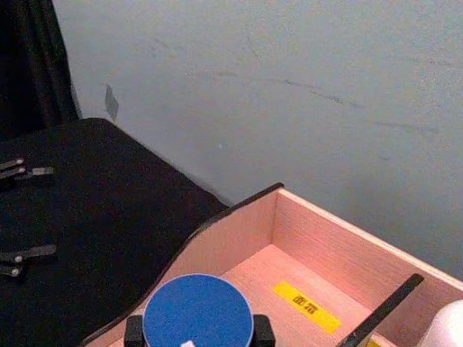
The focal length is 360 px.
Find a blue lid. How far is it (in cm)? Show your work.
Position in the image: (198, 322)
Endpoints: (142, 324), (252, 324)
Apparent size = 252 - 142 = 110 px
Physical size ~ 4.6 cm
Depth = focal length * physical size / apparent size = 360 * 4.6 / 110 = 15.1 cm
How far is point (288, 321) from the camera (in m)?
0.24
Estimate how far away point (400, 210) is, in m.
0.28
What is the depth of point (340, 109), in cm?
29.0
